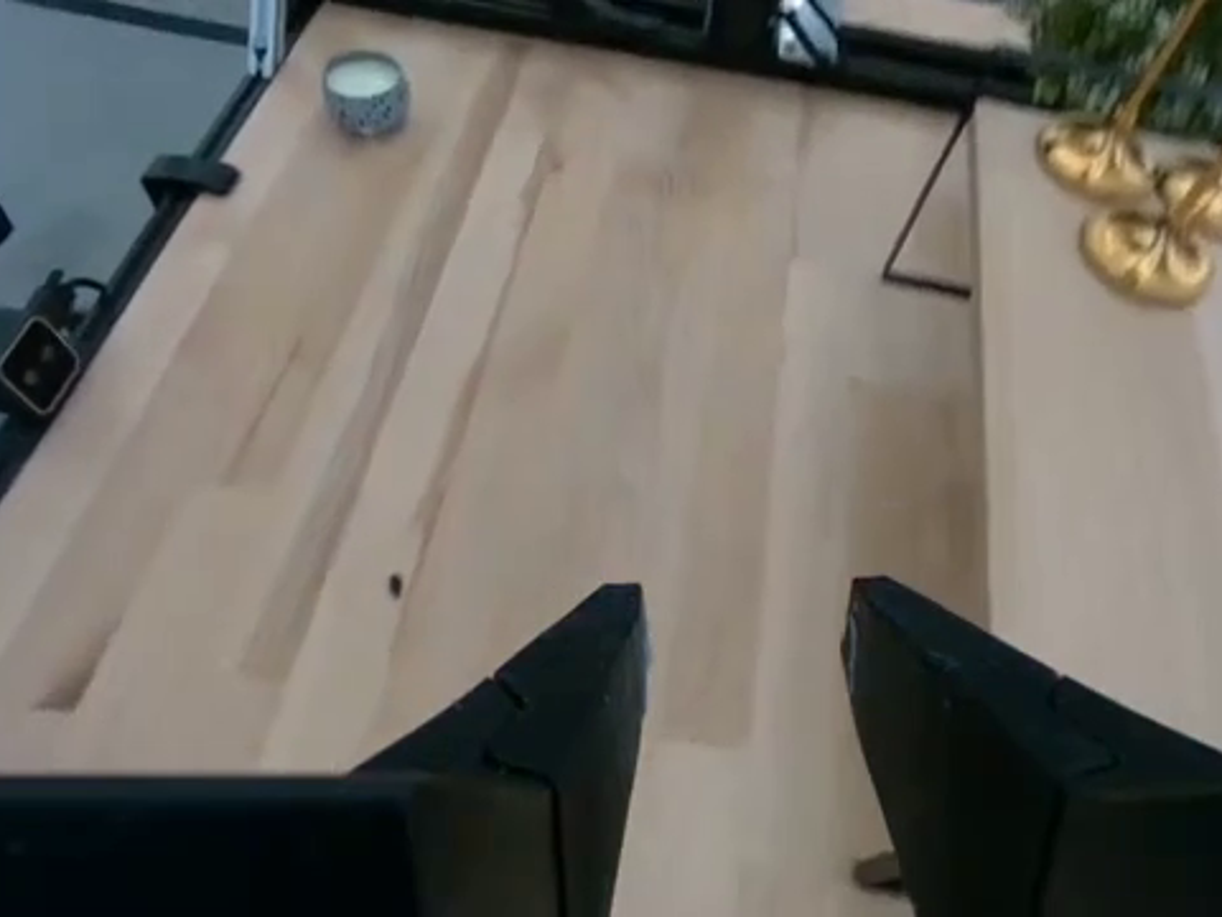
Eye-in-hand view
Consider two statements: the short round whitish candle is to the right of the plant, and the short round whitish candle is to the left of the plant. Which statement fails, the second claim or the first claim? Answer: the first claim
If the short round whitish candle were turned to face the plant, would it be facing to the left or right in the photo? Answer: right
